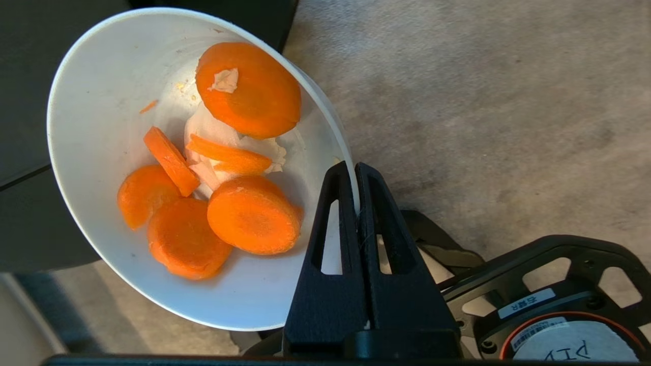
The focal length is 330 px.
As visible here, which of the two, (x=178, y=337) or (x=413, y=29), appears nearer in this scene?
(x=413, y=29)

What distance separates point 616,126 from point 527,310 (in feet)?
2.043

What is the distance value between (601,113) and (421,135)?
0.354 metres

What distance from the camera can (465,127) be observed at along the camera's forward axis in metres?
0.702

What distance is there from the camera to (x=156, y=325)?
106.1 cm

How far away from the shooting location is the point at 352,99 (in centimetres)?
71.1

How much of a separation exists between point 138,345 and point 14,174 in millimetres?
980

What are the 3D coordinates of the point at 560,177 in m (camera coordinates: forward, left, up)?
(0.710, -0.506, 0.015)

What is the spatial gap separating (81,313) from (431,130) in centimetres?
125.0

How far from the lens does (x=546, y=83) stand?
0.650 m

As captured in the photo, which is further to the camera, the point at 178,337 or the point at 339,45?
the point at 178,337

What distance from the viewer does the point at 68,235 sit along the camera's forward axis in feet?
1.294

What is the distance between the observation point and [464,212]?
2.541 feet

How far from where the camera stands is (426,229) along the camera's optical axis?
69.7cm

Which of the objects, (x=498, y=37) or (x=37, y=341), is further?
(x=37, y=341)

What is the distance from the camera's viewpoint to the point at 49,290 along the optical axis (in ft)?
3.489

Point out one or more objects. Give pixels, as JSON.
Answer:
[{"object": "dish", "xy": [107, 92]}, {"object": "scraps", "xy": [244, 147]}]

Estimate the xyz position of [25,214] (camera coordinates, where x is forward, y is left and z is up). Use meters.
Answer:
(0.393, 0.370, -0.037)
